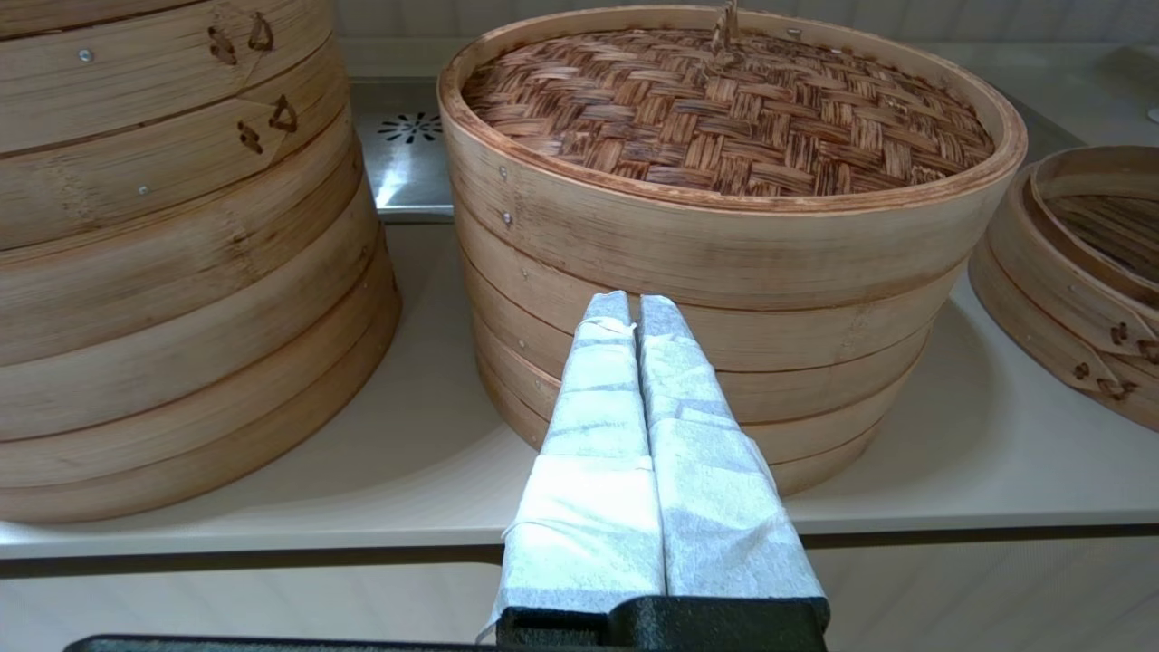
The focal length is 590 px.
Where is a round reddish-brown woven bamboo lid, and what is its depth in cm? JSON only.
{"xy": [726, 111], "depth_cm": 25.1}
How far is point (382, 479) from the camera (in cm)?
30.7
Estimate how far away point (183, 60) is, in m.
0.209
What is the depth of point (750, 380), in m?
0.245
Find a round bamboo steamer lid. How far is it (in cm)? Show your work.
Position in the image: (78, 186)
Endpoints: (159, 122), (187, 200)
Size in the image = √((187 - 159)² + (200 - 122)²) = 83 px
True size ≈ 2.9 cm
Depth = focal length · true size / size in the image = 590 · 2.9 / 83 = 20.6 cm
